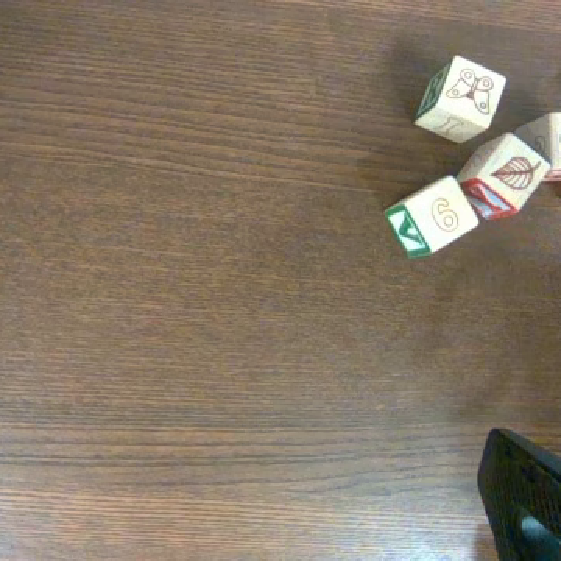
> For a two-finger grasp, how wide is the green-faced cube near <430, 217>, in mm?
39 millimeters
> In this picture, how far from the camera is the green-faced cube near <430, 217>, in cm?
25.6 centimeters
